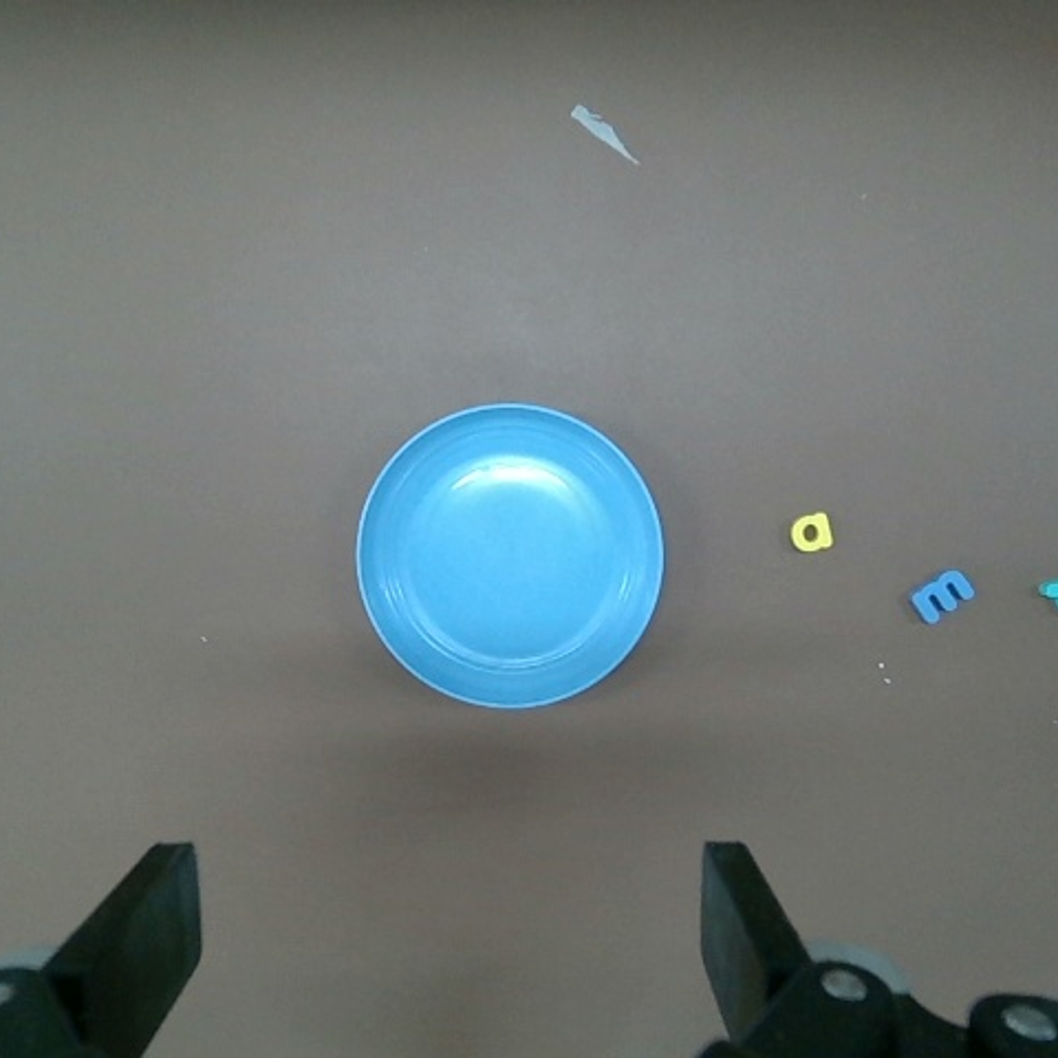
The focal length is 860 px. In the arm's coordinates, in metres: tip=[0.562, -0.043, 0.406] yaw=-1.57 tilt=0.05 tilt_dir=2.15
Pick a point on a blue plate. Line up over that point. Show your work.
Blue plate: pixel (508, 530)
Where the gripper would land: (519, 560)
Offset right in the picture ≈ -0.007 m
Offset up in the picture ≈ 0.020 m
Picture right, in the arm's axes = (cos(yaw), sin(yaw)) = (cos(-1.57), sin(-1.57)) = (0.001, -1.000)
Picture up, in the arm's axes = (-sin(yaw), cos(yaw)) = (1.000, 0.001)
Move = offset right × picture right + offset up × picture up = -0.007 × (0.001, -1.000) + 0.020 × (1.000, 0.001) = (0.020, 0.007) m
New position = tip + move = (0.562, -0.043) + (0.020, 0.007) = (0.582, -0.036) m
Distance to move = √(0.020² + 0.007²) = 0.021 m
Lined up to begin with (within 0.02 m)? 0.021 ≥ 0.02, so no
